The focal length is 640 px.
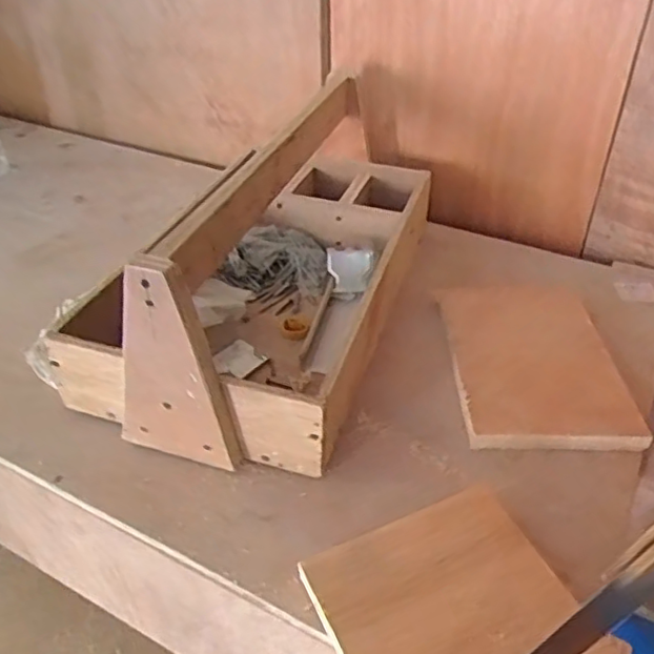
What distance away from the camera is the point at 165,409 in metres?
0.550

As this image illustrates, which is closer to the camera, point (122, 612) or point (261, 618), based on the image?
point (261, 618)

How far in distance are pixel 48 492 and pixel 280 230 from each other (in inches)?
16.11

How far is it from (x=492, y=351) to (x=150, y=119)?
752 millimetres

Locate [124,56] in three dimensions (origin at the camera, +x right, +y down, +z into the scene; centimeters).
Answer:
(-30.7, -41.0, 96.8)

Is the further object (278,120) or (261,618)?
(278,120)

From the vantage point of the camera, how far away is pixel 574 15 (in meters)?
0.725

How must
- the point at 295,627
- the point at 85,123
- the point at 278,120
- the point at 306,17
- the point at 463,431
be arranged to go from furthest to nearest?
the point at 85,123 > the point at 278,120 > the point at 306,17 > the point at 463,431 > the point at 295,627

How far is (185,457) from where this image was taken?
57.9 centimetres

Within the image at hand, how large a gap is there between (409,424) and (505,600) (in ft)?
0.640

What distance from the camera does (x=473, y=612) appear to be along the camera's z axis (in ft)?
1.493

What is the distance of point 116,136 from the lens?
114.9 centimetres

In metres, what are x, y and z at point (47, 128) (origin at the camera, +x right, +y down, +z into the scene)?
(-0.516, -0.366, 1.182)

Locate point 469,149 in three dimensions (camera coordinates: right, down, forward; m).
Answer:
(0.192, -0.238, 0.860)

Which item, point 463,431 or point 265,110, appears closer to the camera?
point 463,431

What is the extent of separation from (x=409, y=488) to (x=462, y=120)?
51.7 cm

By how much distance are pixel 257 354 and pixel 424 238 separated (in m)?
0.328

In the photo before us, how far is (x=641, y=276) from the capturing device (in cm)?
81.8

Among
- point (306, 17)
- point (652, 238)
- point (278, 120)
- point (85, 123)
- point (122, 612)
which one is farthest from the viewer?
point (85, 123)

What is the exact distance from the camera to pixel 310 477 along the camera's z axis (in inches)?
22.25

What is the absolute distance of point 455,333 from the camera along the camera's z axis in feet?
2.279

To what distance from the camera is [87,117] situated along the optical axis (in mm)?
1141

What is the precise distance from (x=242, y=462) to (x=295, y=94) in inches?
26.19
